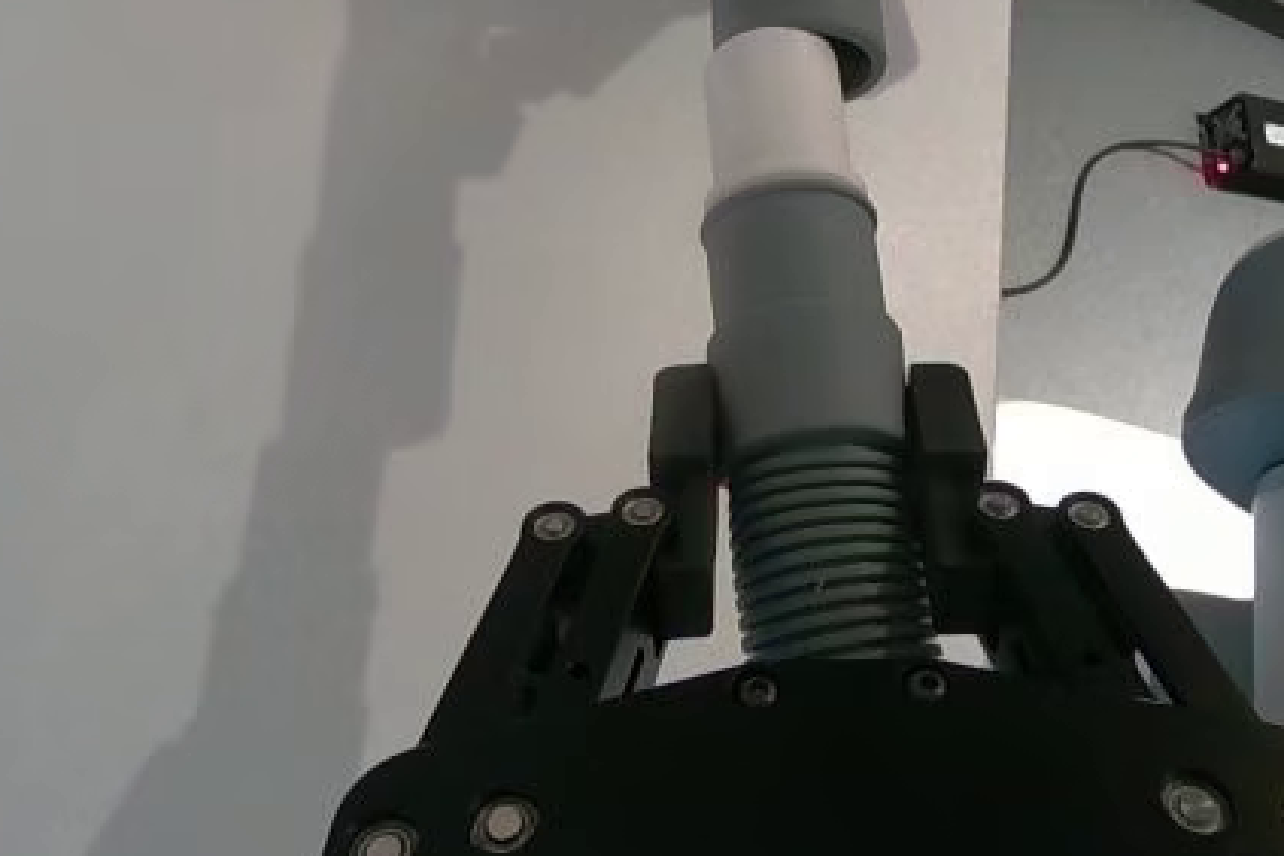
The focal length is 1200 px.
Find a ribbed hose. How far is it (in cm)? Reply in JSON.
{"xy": [824, 544], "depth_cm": 16.1}
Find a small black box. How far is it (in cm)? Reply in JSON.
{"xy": [1276, 150], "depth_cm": 178.2}
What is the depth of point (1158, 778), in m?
0.117
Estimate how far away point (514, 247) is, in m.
0.299
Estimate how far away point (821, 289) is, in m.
0.177
